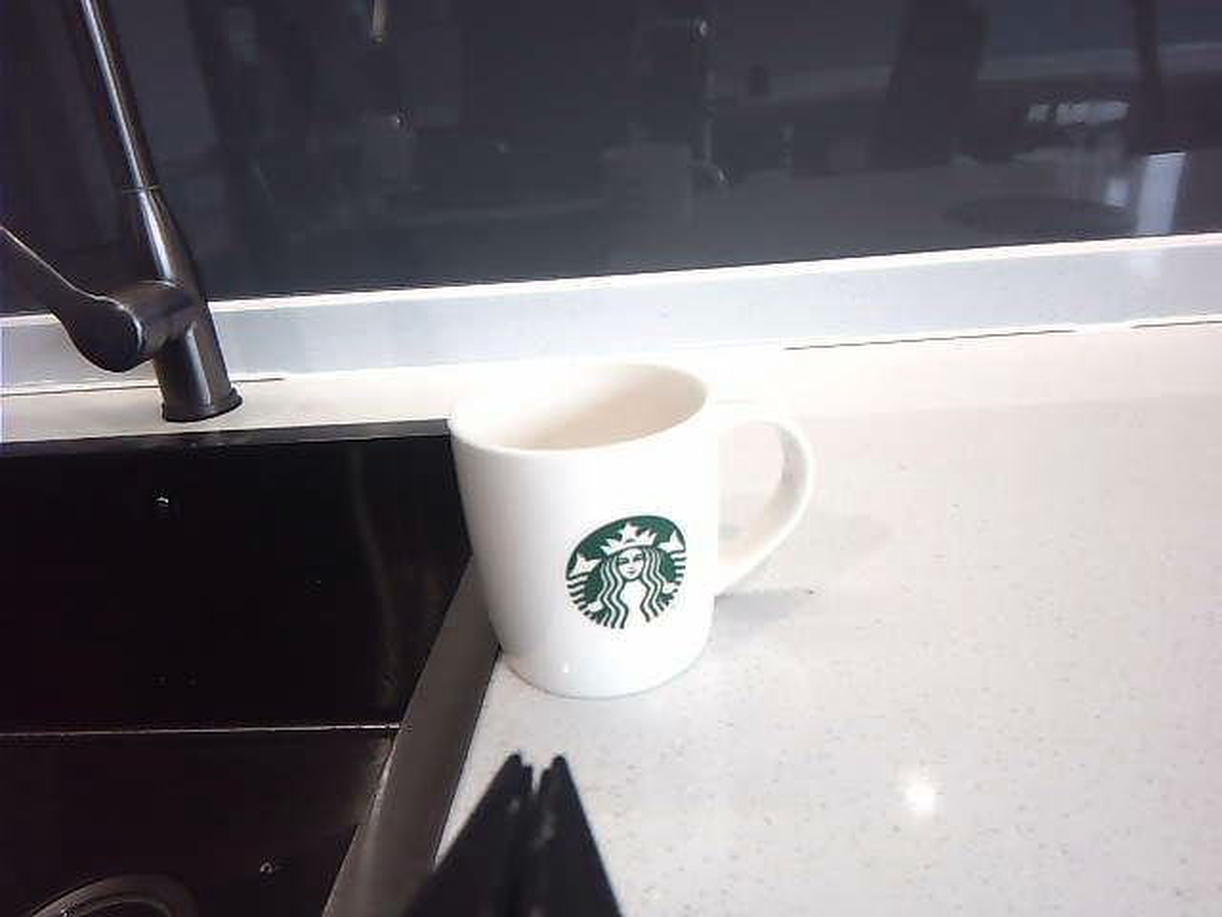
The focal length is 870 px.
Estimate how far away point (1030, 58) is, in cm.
53.6
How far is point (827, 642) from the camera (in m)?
0.298
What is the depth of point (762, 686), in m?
0.279
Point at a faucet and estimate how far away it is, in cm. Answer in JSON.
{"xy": [155, 319], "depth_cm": 50.2}
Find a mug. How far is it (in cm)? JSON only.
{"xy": [587, 463], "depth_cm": 24.1}
